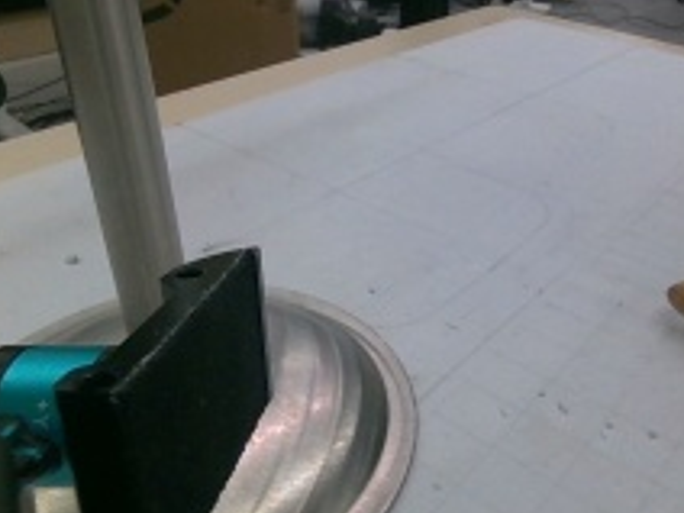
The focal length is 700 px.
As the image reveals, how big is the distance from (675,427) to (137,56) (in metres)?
0.196

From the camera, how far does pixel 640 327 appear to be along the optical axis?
0.876ft

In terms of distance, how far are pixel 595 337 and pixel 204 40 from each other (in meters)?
1.850

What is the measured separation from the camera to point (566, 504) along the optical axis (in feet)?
0.654

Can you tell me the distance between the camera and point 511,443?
0.726 ft

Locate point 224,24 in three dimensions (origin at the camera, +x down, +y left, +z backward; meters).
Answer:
(-0.620, 0.305, -1.943)

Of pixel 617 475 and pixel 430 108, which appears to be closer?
pixel 617 475

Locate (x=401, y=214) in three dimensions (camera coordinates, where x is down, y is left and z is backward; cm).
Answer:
(-2.1, -3.0, -34.8)

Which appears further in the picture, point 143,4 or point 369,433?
point 143,4

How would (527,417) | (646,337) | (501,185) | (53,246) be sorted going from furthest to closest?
(501,185) > (53,246) > (646,337) > (527,417)

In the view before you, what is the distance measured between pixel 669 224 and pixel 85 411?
1.074 feet

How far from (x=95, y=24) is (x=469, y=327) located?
0.170 meters

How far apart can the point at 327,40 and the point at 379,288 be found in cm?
235.9

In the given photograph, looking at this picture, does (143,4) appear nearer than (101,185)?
No

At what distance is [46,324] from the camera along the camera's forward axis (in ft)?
0.927

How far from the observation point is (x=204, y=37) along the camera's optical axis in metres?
1.943

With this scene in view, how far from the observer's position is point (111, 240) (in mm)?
189

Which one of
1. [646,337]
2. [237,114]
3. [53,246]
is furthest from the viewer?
[237,114]

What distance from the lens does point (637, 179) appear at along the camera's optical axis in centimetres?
37.7

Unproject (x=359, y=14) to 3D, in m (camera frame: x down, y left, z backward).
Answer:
(-0.852, -0.069, -2.487)

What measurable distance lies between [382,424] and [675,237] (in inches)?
7.52

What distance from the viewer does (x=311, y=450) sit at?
0.713 ft

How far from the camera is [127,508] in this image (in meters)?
0.071
